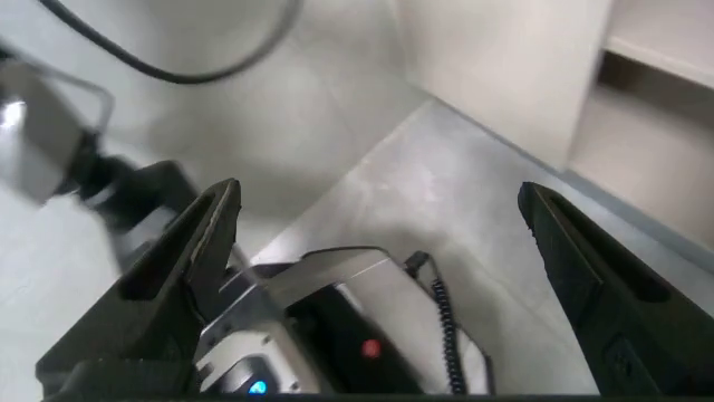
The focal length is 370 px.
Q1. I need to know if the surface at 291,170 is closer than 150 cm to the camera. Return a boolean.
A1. true

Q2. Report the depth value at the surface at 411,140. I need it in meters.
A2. The surface at 411,140 sits about 1.021 m away.

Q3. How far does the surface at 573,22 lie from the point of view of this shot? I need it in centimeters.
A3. Roughly 45.6 cm.

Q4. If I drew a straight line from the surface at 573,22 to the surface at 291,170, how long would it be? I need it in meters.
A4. Best guess: 0.650 m.

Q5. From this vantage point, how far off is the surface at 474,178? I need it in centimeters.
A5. About 91.2 cm.

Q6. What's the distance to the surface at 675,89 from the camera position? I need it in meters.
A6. Depth: 0.698 m.

